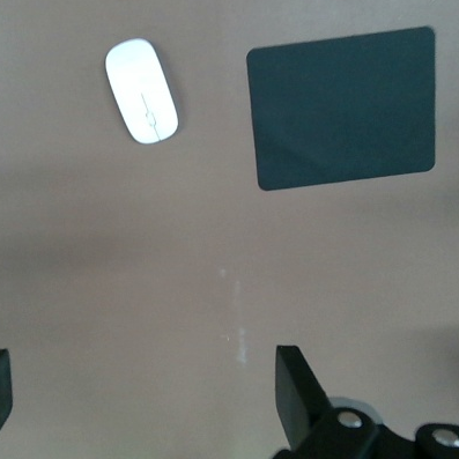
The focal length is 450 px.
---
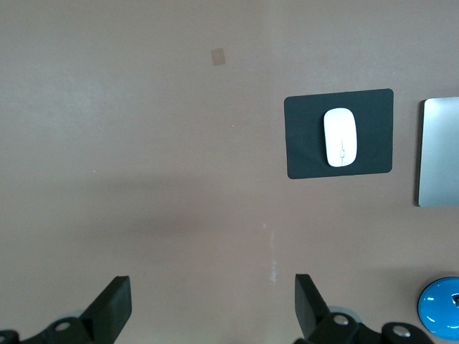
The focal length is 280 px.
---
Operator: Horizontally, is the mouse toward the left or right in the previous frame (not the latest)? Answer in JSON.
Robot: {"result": "left"}
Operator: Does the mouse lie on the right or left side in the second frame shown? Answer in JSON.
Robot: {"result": "right"}
